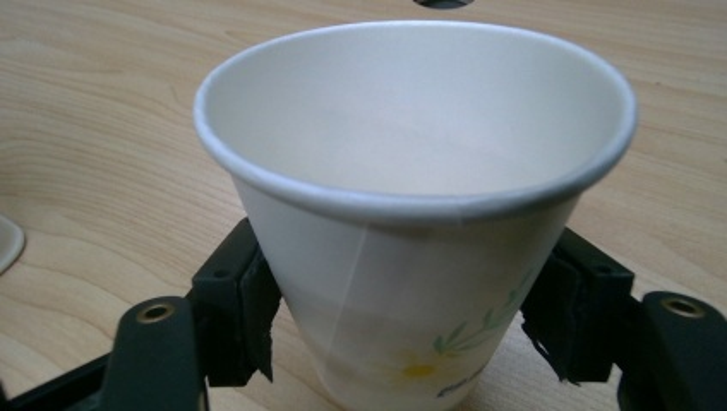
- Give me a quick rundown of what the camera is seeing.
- A white cup sits upright between two black gripper fingers, over a light wood-grain surface. Part of another pale object shows at the left edge, and a small dark round shape is cut off at the top.
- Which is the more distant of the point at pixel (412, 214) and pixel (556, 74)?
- Pixel (556, 74).
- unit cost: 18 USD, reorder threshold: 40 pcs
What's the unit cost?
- The unit cost is 18 USD.
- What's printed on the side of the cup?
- There's a yellow flower with light green leaves printed near the bottom, plus a bit of dark lettering.
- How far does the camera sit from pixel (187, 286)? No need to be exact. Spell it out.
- Fifteen centimetres.
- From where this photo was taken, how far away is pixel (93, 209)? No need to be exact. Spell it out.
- Eighteen centimetres.
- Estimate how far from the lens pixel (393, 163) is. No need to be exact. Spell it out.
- Nine centimetres.
